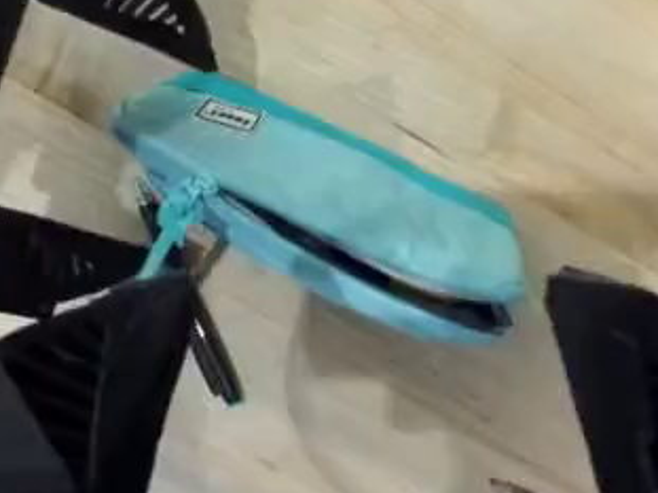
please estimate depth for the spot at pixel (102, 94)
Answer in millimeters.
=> around 467 millimeters
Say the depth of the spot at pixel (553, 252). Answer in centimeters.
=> around 44.3 centimeters
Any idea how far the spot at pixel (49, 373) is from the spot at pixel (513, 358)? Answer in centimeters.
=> around 34.2 centimeters
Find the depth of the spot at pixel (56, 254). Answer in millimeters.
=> around 353 millimeters
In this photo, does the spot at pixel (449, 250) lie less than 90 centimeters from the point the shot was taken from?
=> yes
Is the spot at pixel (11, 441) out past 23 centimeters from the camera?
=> no
